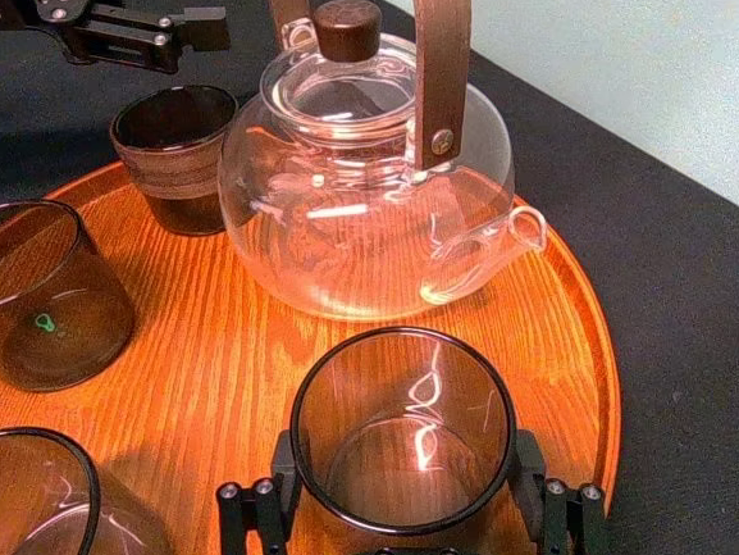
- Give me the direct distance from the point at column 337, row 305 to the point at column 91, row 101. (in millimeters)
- 346 mm
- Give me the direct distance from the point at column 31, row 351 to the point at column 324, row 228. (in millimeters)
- 134 mm
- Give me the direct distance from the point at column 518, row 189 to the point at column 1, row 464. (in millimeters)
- 290 mm
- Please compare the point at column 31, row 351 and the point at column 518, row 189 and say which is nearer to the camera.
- the point at column 31, row 351
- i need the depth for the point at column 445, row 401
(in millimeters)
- 187 mm
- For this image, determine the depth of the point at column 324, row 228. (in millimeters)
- 208 mm
